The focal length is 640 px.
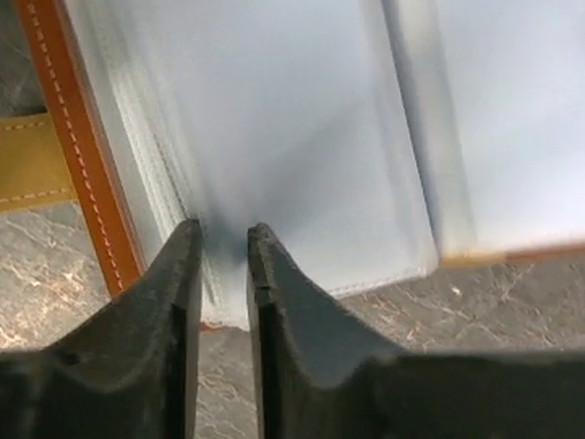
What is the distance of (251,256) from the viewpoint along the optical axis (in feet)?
0.42

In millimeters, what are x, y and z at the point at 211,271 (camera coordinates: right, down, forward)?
(-20, 12, 155)

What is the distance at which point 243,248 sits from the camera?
15.4cm

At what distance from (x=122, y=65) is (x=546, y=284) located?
131 millimetres

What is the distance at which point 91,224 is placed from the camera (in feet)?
0.48

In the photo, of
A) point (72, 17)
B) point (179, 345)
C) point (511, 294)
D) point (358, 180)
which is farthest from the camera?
point (511, 294)

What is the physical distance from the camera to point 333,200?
0.15 metres

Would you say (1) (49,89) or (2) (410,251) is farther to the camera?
(2) (410,251)

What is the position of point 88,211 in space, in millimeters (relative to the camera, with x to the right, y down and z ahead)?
(-48, -2, 145)

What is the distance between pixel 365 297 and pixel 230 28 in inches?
3.19

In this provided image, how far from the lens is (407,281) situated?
0.18 meters

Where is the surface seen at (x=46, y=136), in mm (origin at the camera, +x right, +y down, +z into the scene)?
(-56, -19, 138)

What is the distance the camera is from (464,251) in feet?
0.55

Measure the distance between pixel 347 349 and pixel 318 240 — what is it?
3.03 inches

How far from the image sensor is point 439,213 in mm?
161

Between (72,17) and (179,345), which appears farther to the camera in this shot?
(72,17)

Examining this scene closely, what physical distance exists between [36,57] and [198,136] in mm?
40

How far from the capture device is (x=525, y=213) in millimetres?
166

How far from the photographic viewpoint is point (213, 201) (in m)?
0.15

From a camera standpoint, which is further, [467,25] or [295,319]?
[467,25]

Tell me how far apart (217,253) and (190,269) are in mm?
40

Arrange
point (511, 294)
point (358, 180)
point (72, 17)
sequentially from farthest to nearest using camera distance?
point (511, 294) > point (358, 180) > point (72, 17)

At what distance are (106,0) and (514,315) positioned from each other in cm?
13.9
